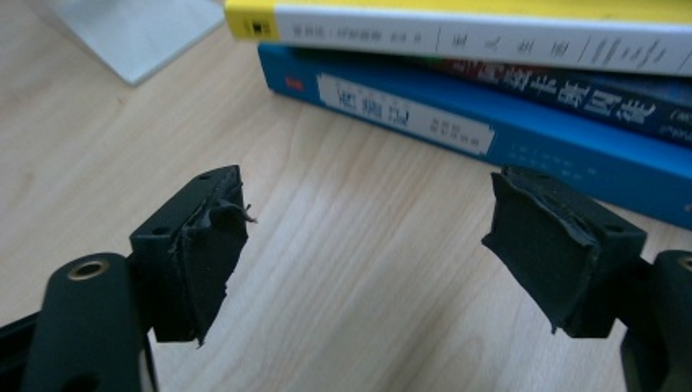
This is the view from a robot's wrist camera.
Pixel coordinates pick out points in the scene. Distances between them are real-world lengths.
As the crow flies, pixel x=276, y=126 to pixel x=487, y=325 is 0.135 m.
The 3D distance between pixel x=634, y=255 and pixel x=501, y=227 comes to 0.028 m.
In camera coordinates, pixel x=487, y=325 has a depth of 0.129 m.
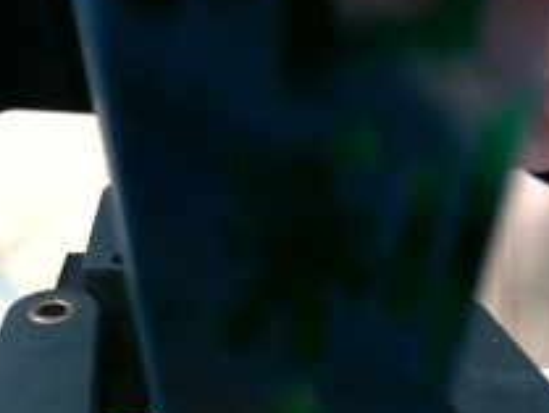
As the crow flies, pixel x=545, y=330 to pixel x=82, y=390 is 0.312 m.
The 3D distance between pixel x=32, y=24 and pixel x=1, y=361 comes to 1.371 m.
In camera coordinates, pixel x=11, y=217 has a depth of 0.431 m.
